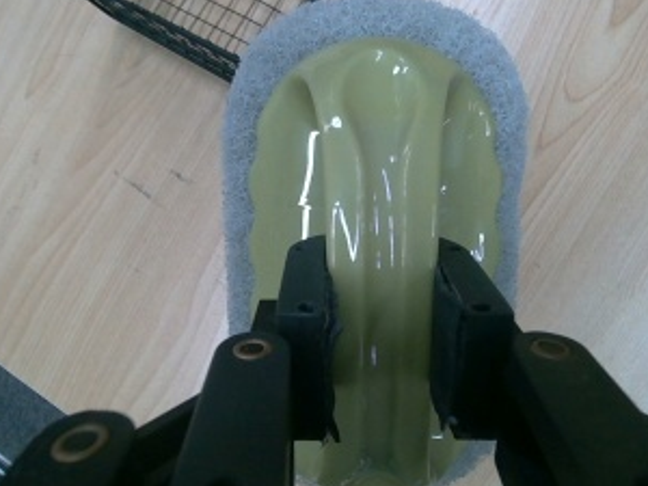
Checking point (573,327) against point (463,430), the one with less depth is point (463,430).
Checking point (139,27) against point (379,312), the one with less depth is point (379,312).
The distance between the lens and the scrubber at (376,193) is 8.6 cm.
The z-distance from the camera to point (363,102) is 8.7 cm.
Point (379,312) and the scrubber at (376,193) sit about 2.2 cm from each other.
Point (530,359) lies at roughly 6.9 cm from the camera.
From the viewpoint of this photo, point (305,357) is 7.5 cm away.
